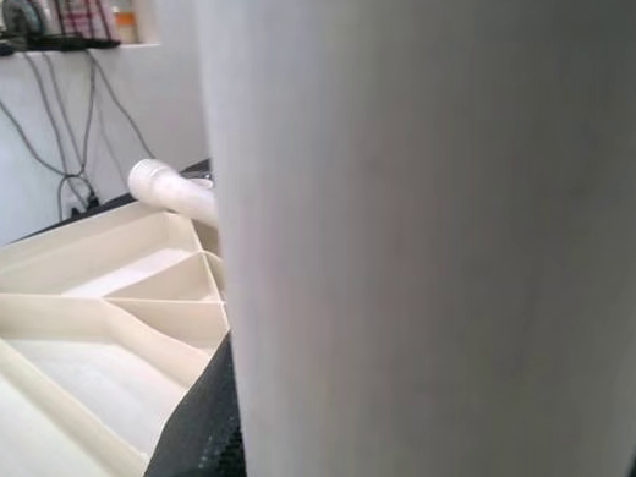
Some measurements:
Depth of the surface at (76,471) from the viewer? about 7.7 in
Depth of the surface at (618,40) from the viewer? about 1.4 in
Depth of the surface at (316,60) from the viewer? about 1.5 in
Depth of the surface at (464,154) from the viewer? about 1.6 in
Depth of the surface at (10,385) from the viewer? about 9.2 in
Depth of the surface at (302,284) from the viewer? about 1.9 in
